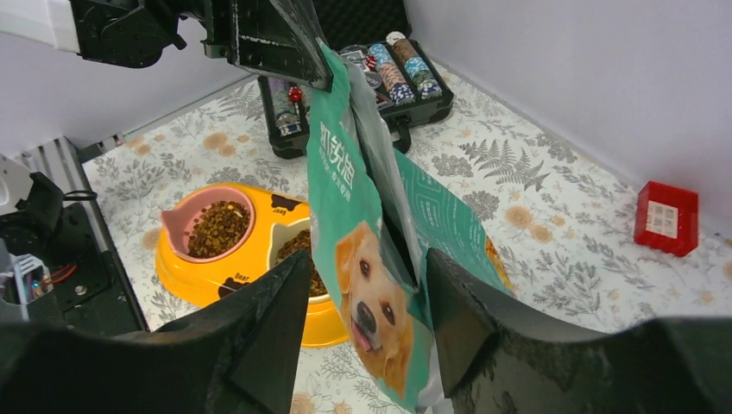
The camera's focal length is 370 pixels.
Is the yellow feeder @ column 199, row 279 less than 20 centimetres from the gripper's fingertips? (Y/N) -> N.
